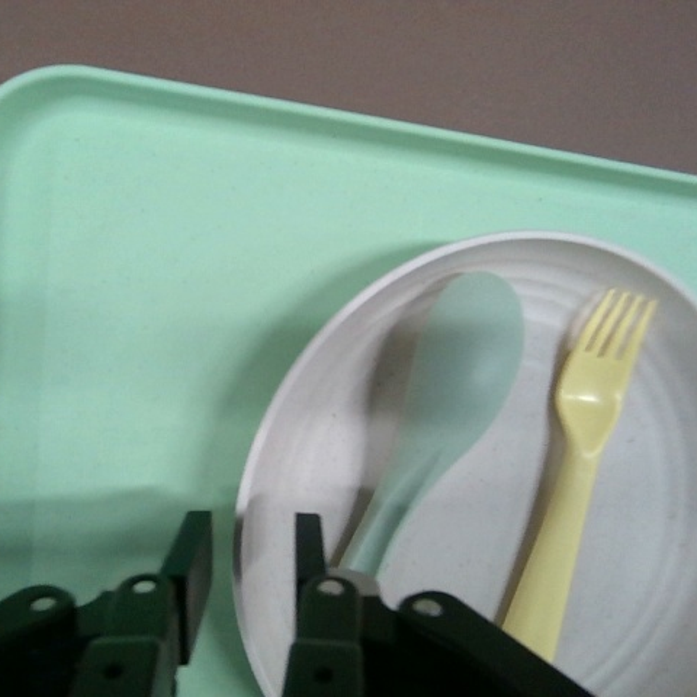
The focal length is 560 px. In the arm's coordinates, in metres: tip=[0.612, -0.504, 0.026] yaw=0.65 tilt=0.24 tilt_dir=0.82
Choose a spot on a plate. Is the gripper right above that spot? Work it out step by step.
Plate: pixel (658, 598)
Spot straight below the gripper: (252, 567)
Gap right in the picture ≈ 0.157 m
Gap up in the picture ≈ -0.036 m
Picture right, in the arm's axes = (cos(yaw), sin(yaw)) = (cos(0.65), sin(0.65)) = (0.796, 0.605)
Picture up, in the arm's axes = (-sin(yaw), cos(yaw)) = (-0.605, 0.796)
Move = gap right * picture right + gap up * picture up = 0.157 * (0.796, 0.605) + (-0.036) * (-0.605, 0.796) = (0.147, 0.066) m
Goal = tip + move = (0.612, -0.504) + (0.147, 0.066) = (0.759, -0.438) m
Distance to move = sqrt(0.147^2 + 0.066^2) = 0.161 m
Lined up (within 0.02 m)? 0.161 >= 0.02, so no
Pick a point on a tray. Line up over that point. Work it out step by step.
Tray: pixel (159, 235)
Spot straight below the gripper: (252, 567)
Gap right in the picture ≈ -0.023 m
Gap up in the picture ≈ 0.099 m
Picture right, in the arm's axes = (cos(yaw), sin(yaw)) = (cos(0.65), sin(0.65)) = (0.796, 0.605)
Picture up, in the arm's axes = (-sin(yaw), cos(yaw)) = (-0.605, 0.796)
Move = gap right * picture right + gap up * picture up = -0.023 * (0.796, 0.605) + 0.099 * (-0.605, 0.796) = (-0.078, 0.065) m
Goal = tip + move = (0.612, -0.504) + (-0.078, 0.065) = (0.534, -0.439) m
Distance to move = sqrt((-0.078)^2 + 0.065^2) = 0.102 m
Lined up before moving (within 0.02 m)? 0.102 >= 0.02, so no
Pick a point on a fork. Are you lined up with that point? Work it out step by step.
Fork: pixel (600, 362)
Spot straight below the gripper: (252, 567)
Gap right in the picture ≈ 0.127 m
Gap up in the picture ≈ 0.054 m
Picture right, in the arm's axes = (cos(yaw), sin(yaw)) = (cos(0.65), sin(0.65)) = (0.796, 0.605)
Picture up, in the arm's axes = (-sin(yaw), cos(yaw)) = (-0.605, 0.796)
Move = gap right * picture right + gap up * picture up = 0.127 * (0.796, 0.605) + 0.054 * (-0.605, 0.796) = (0.068, 0.120) m
Goal = tip + move = (0.612, -0.504) + (0.068, 0.120) = (0.680, -0.384) m
Distance to move = sqrt(0.068^2 + 0.120^2) = 0.138 m
Lined up (within 0.02 m)? 0.138 >= 0.02, so no
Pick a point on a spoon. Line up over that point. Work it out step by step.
Spoon: pixel (468, 349)
Spot straight below the gripper: (252, 567)
Gap right in the picture ≈ 0.067 m
Gap up in the picture ≈ 0.062 m
Picture right, in the arm's axes = (cos(yaw), sin(yaw)) = (cos(0.65), sin(0.65)) = (0.796, 0.605)
Picture up, in the arm's axes = (-sin(yaw), cos(yaw)) = (-0.605, 0.796)
Move = gap right * picture right + gap up * picture up = 0.067 * (0.796, 0.605) + 0.062 * (-0.605, 0.796) = (0.016, 0.090) m
Goal = tip + move = (0.612, -0.504) + (0.016, 0.090) = (0.628, -0.414) m
Distance to move = sqrt(0.016^2 + 0.090^2) = 0.091 m
Lined up before moving (within 0.02 m)? 0.091 >= 0.02, so no
